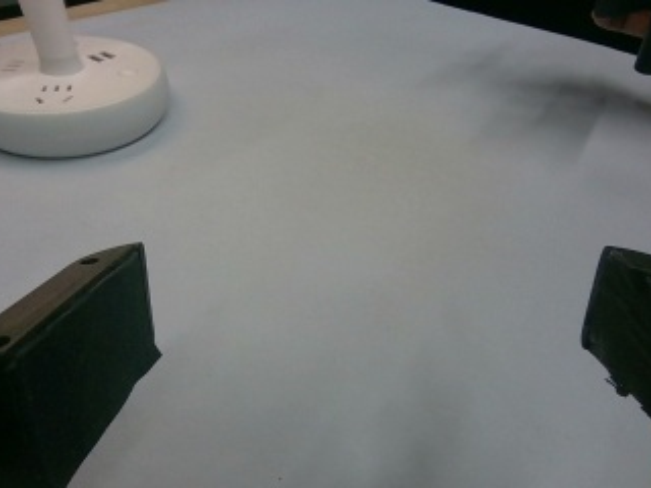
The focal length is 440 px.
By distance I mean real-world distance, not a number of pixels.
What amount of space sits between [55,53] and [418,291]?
0.242 metres

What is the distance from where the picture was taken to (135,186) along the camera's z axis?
0.239 m

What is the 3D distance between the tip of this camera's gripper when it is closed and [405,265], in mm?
107

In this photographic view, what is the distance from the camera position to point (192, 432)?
0.149m

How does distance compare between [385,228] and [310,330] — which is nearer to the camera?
[310,330]

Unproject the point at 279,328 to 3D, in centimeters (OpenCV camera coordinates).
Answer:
(-1.9, 3.5, 18.2)

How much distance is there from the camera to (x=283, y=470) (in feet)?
0.468

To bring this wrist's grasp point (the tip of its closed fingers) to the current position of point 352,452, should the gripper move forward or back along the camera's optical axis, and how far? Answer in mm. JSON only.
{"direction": "forward", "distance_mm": 36}

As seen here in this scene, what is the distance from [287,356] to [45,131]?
181 mm

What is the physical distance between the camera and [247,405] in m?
0.157

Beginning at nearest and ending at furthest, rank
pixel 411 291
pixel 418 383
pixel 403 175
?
pixel 418 383
pixel 411 291
pixel 403 175

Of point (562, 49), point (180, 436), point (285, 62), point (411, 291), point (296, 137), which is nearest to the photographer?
point (180, 436)

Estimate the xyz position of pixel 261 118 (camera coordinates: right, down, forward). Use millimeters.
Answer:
(-45, -87, 307)

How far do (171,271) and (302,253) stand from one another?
61 millimetres

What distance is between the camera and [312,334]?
18.2cm

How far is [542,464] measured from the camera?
152 millimetres

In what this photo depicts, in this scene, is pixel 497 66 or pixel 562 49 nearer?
pixel 497 66

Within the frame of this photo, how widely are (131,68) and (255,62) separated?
0.412 ft

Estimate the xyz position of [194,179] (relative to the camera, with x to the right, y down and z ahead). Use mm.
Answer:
(-74, -36, 249)

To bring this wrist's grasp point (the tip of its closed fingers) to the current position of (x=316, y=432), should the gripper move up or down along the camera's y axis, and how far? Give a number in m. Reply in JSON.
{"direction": "down", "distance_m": 0.058}

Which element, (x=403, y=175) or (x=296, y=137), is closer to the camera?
(x=403, y=175)

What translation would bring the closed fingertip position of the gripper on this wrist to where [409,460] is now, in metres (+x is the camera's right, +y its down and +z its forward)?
(0.019, 0.066, 0.036)

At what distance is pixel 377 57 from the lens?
41.1 centimetres

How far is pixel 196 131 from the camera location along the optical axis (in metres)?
0.287

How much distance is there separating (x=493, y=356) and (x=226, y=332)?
0.110 m

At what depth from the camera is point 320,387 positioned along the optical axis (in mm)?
165

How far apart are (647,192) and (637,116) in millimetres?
124
